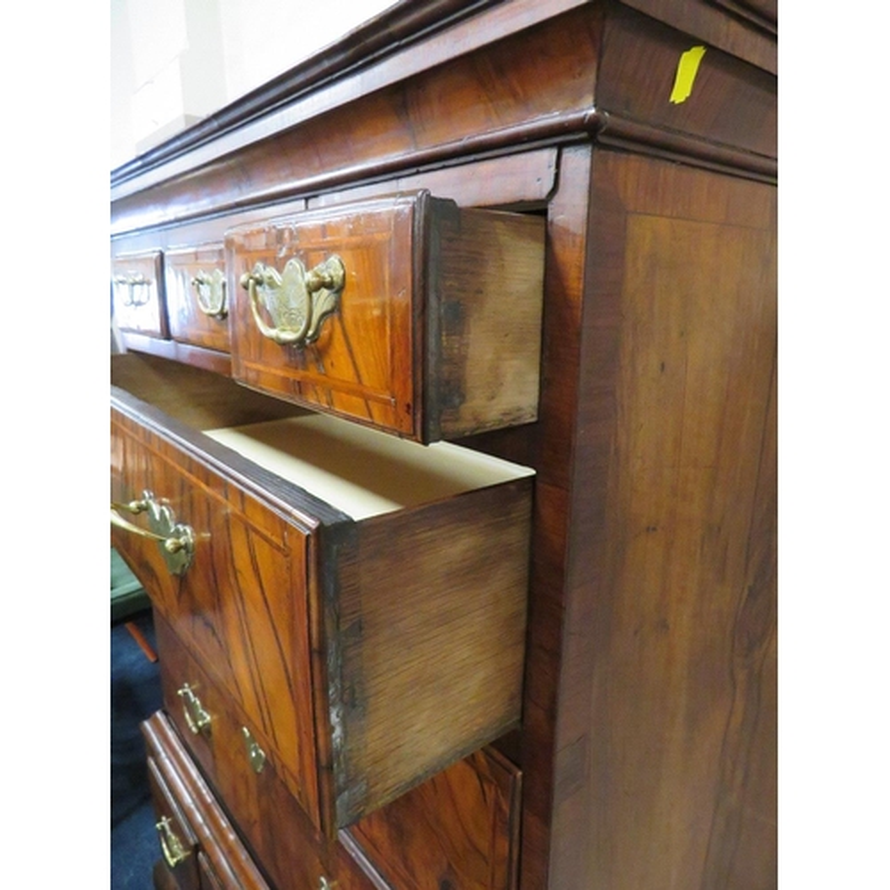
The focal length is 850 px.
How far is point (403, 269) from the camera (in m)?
0.559
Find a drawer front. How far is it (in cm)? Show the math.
Pixel: (226, 591)
Edge pixels: (116, 413), (315, 816)
Span in the image = sqrt((315 - 116)^2 + (816 - 413)^2) = 449 px
True span ≈ 35.7 cm
Depth = focal length * true span / span in the image = 850 * 35.7 / 449 = 67.6 cm
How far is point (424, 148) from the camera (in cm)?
66.5
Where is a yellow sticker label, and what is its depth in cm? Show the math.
Pixel: (686, 73)
Edge pixels: (675, 104), (696, 47)
Span in the image = sqrt((696 - 675)^2 + (104 - 47)^2) = 61 px
True span ≈ 4.2 cm
Depth = focal length * true span / span in the image = 850 * 4.2 / 61 = 58.5 cm
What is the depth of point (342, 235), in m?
0.604
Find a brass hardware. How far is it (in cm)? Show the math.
Pixel: (294, 298)
Edge pixels: (253, 312), (344, 282)
Span in the image = sqrt((344 - 253)^2 + (312 - 282)^2) = 96 px
True span ≈ 7.4 cm
Depth = focal length * true span / span in the image = 850 * 7.4 / 96 = 65.5 cm
